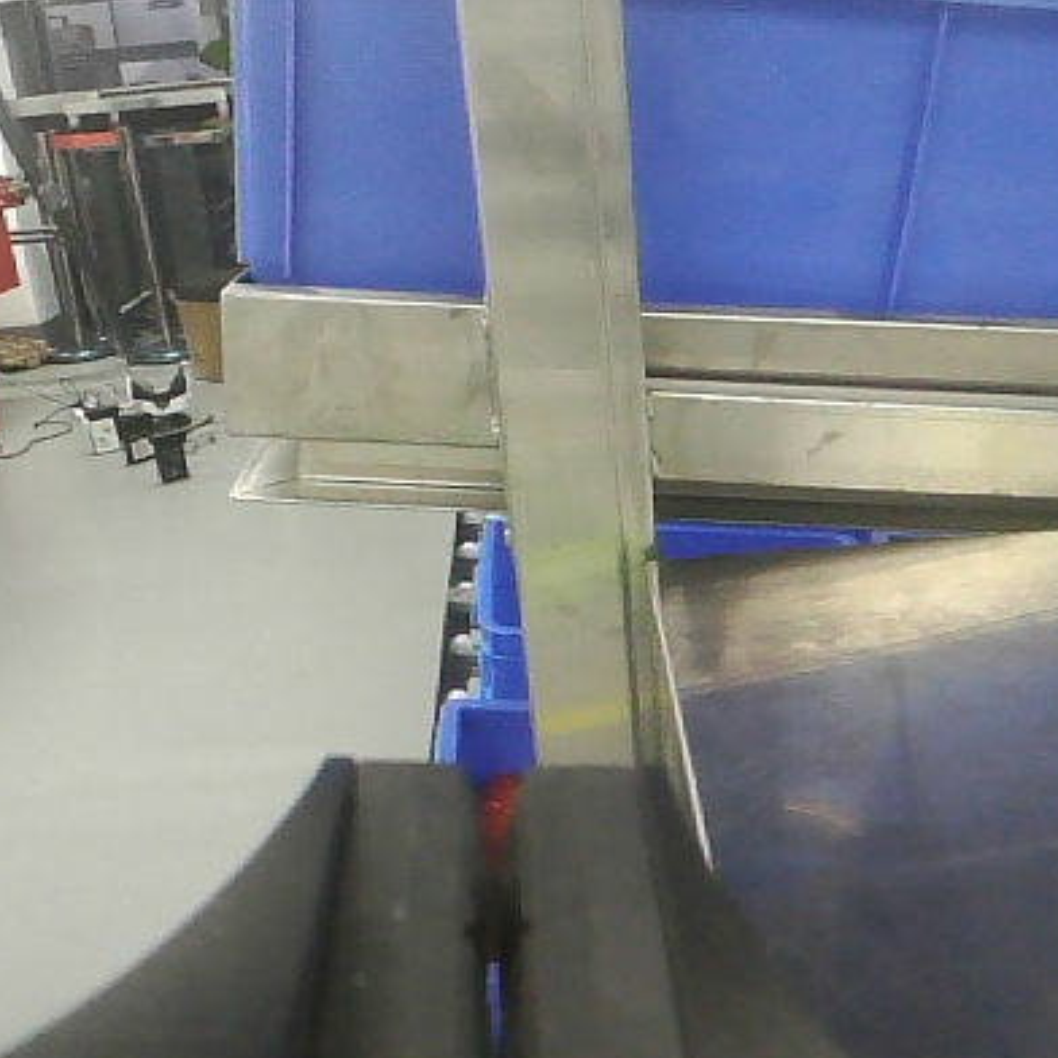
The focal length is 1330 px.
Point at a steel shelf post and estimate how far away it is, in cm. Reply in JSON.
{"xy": [570, 363], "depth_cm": 56.6}
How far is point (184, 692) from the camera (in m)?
2.237
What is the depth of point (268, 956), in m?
0.084
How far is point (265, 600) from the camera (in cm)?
260.0
